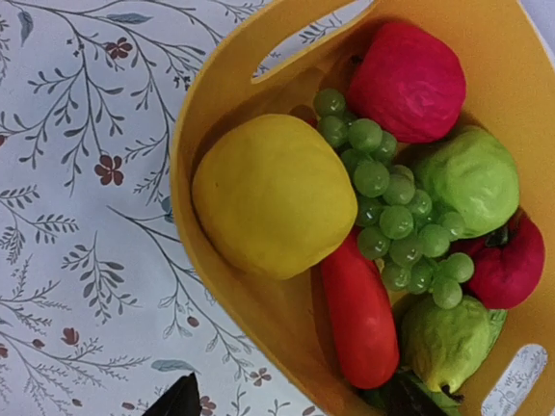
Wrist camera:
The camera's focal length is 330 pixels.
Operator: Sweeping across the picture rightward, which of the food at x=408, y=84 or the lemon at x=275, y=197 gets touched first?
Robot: The lemon.
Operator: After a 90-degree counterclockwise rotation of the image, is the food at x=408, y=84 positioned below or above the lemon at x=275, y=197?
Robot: Above.
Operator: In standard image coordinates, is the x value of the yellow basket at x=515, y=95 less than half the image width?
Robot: No.
